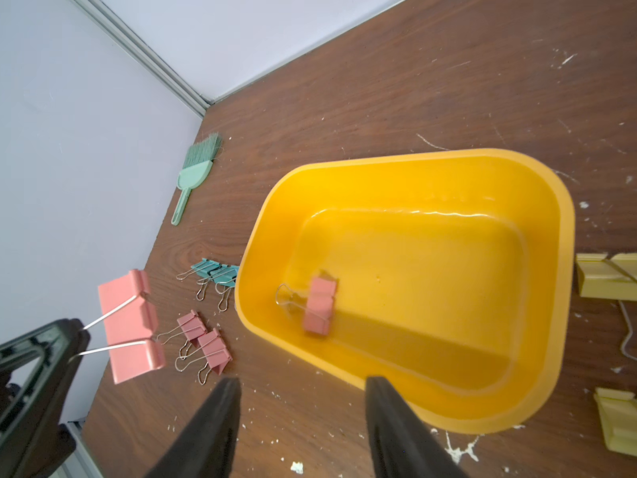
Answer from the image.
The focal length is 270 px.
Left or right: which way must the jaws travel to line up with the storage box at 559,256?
right

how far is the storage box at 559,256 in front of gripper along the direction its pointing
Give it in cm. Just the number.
6.1

